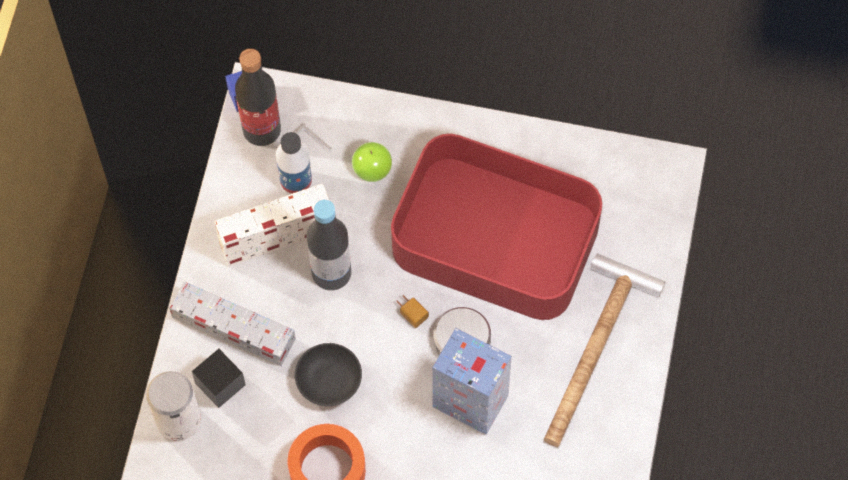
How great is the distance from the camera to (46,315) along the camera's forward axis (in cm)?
381.2

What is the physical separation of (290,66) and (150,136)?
0.294 meters

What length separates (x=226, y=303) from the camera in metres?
3.291

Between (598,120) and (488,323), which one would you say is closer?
(488,323)

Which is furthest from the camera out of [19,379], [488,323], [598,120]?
[598,120]

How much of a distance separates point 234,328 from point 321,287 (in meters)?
0.152

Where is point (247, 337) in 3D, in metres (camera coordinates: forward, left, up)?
(3.269, 0.258, -0.143)

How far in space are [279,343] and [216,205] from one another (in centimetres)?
26.4

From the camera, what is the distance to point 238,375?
10.599 ft

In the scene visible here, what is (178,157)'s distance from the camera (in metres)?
4.109

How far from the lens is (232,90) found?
341.2 cm

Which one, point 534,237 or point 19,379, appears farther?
point 19,379

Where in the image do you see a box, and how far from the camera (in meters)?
(471, 380), 3.103 meters

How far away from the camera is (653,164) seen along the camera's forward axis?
134.59 inches

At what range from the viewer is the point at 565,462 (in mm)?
3230

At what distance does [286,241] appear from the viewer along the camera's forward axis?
335.0 cm

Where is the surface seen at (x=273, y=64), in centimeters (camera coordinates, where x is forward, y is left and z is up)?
(418.4, 28.2, 32.9)

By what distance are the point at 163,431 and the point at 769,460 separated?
1176 millimetres
